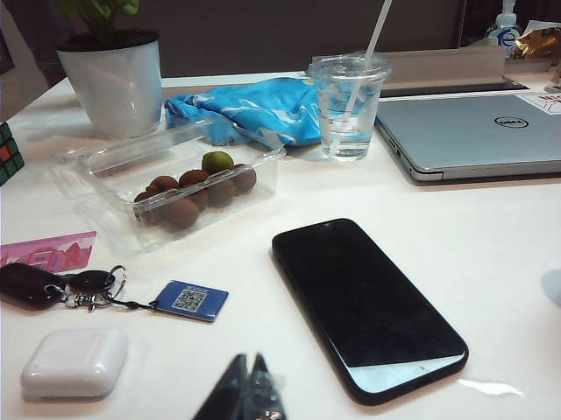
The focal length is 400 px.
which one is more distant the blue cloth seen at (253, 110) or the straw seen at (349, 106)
Of the blue cloth seen at (253, 110) and the straw seen at (349, 106), the one farther from the camera is the blue cloth.
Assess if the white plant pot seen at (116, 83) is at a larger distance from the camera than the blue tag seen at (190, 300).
Yes
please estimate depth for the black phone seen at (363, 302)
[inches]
In camera coordinates, the black phone seen at (363, 302) has a depth of 11.1 in.
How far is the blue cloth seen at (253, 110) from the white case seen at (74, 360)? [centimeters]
The direct distance between the blue cloth seen at (253, 110) and the white case seen at (74, 360) works out to 38.6 cm.
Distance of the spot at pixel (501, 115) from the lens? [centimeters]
The range from the camera to the spot at pixel (501, 115) is 54.8 cm.
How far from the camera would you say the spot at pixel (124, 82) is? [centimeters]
The distance between the lens and the spot at pixel (124, 82) is 51.9 cm.
